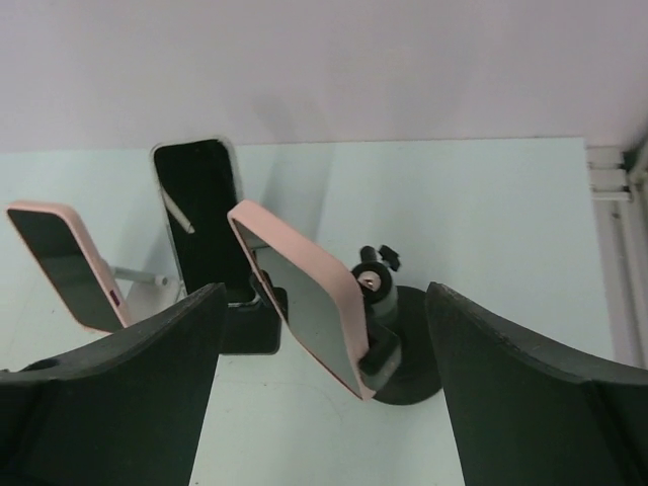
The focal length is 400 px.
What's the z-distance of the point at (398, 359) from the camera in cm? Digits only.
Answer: 21
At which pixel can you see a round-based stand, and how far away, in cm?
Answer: (410, 354), 36 cm
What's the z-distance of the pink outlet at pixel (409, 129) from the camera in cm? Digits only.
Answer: Not visible
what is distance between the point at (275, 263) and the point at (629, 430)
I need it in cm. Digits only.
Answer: 14
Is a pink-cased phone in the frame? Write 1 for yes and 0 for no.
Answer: 1
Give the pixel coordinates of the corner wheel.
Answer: No corner wheel visible
